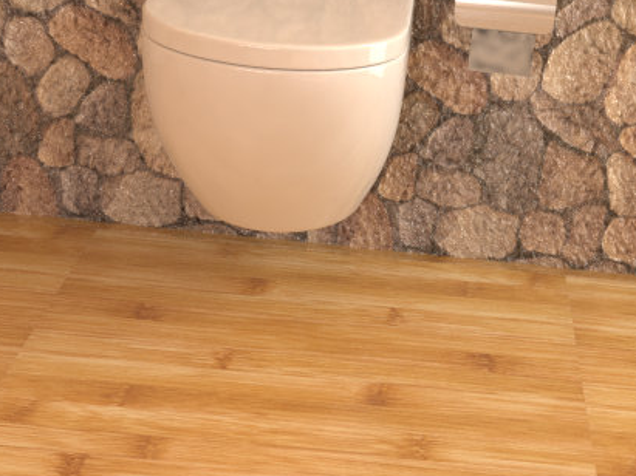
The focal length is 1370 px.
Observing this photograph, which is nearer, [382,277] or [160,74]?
[160,74]

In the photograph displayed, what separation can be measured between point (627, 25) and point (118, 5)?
2.75 feet

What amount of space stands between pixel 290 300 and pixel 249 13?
539 mm

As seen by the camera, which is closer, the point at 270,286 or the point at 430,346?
the point at 430,346

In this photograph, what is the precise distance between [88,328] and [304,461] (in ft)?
1.56

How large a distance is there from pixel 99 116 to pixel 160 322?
43 cm

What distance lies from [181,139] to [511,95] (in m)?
0.64

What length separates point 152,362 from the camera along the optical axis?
2.04 meters

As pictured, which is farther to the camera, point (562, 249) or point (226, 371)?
point (562, 249)

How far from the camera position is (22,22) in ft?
7.63

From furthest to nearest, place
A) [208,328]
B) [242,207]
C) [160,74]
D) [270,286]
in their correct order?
[270,286] > [208,328] > [242,207] > [160,74]

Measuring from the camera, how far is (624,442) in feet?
6.24

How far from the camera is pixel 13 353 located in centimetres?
204

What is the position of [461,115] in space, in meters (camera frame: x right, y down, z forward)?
(0.24, -0.21, 2.31)

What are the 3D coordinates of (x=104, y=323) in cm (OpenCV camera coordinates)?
(-33, 13, 214)

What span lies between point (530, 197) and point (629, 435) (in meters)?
0.57

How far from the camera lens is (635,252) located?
2.38 m

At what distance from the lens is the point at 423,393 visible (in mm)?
1999

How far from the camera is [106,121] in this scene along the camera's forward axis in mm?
2383

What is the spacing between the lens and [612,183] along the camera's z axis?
2.33m

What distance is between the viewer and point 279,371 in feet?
6.67

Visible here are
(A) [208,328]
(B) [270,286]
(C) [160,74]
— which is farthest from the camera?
(B) [270,286]

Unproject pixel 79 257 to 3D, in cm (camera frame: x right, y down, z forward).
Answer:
(-40, 3, 235)
